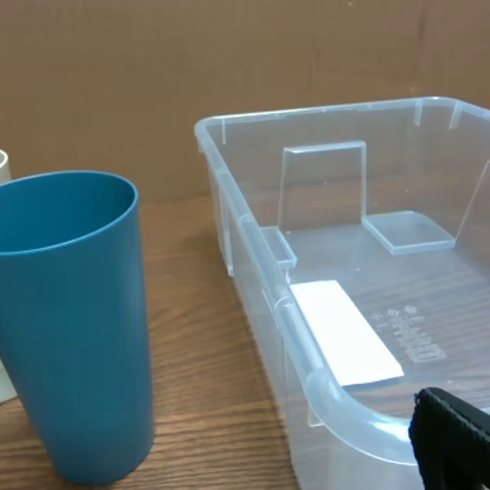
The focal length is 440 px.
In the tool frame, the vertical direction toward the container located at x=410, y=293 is down.
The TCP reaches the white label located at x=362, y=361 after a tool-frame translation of 122 mm right, 149 mm down and 187 mm forward.
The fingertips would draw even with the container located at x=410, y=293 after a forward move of 269 mm.
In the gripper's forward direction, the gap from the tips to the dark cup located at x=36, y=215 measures 159 mm.
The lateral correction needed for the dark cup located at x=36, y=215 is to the left.
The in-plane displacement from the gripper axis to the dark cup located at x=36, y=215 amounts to 91 mm left and 21 mm down.
